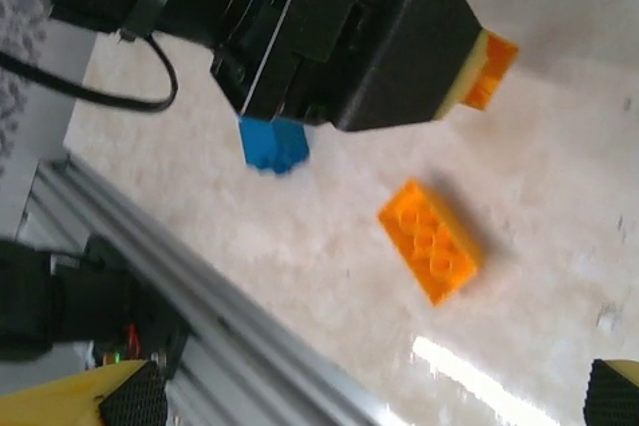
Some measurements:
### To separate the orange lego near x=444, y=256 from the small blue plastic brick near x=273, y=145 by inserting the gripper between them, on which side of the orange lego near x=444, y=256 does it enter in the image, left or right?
left

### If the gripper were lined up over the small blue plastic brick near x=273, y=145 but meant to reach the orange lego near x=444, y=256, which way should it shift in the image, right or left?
right

